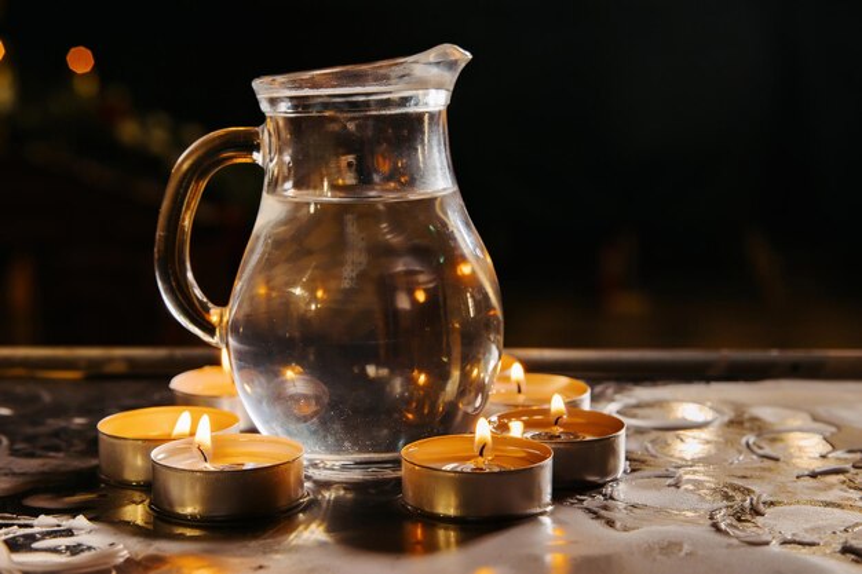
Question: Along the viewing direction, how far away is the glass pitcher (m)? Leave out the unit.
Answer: 0.53

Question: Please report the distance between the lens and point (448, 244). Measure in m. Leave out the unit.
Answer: 0.55

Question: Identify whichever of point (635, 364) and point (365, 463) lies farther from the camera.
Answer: point (635, 364)

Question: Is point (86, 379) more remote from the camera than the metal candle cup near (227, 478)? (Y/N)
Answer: Y.

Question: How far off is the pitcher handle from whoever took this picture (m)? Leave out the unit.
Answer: 0.57

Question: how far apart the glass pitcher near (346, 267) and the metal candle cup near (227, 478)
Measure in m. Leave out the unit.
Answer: 0.07

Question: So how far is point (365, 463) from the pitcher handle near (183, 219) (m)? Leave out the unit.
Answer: 0.09

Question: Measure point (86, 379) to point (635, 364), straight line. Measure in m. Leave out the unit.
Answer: 0.19

